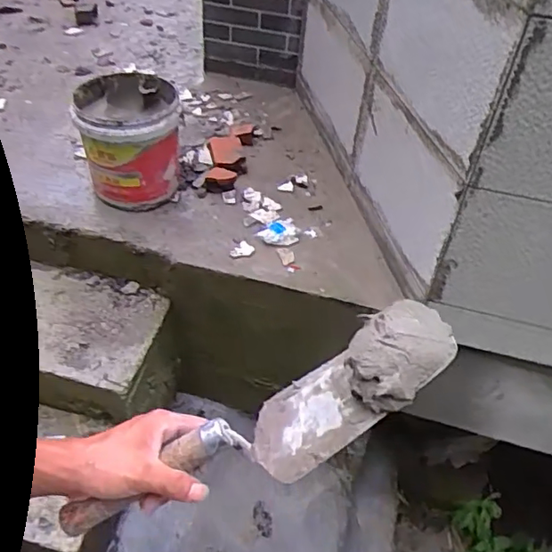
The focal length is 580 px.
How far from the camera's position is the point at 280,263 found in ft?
4.936

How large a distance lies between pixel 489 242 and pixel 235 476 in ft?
3.399

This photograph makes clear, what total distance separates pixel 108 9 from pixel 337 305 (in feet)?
5.957

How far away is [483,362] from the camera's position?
1477 millimetres

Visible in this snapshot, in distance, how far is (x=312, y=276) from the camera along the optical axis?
59.67 inches

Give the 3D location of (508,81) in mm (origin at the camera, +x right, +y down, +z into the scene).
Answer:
(418, -349, 1038)

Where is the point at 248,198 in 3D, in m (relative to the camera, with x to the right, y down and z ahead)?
(-0.080, -0.229, 1.704)

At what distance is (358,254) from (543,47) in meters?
0.755

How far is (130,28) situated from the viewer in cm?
234.1

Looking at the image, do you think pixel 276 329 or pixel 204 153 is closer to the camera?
pixel 276 329

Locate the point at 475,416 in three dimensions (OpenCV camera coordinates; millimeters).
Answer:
(565, 397, 1636)

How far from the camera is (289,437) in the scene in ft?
1.747

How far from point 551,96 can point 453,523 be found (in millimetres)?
2210

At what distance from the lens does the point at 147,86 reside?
5.077ft

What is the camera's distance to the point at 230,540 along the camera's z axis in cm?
166.0

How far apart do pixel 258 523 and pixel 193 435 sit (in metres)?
1.331

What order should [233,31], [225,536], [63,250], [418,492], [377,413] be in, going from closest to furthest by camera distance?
1. [377,413]
2. [63,250]
3. [225,536]
4. [233,31]
5. [418,492]

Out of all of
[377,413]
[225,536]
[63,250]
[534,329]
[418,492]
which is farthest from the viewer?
[418,492]

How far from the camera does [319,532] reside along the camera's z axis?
1.775 meters

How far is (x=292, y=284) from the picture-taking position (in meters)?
1.473

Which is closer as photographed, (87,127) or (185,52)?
(87,127)

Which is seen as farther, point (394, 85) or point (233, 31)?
point (233, 31)

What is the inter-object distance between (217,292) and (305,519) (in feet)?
2.590
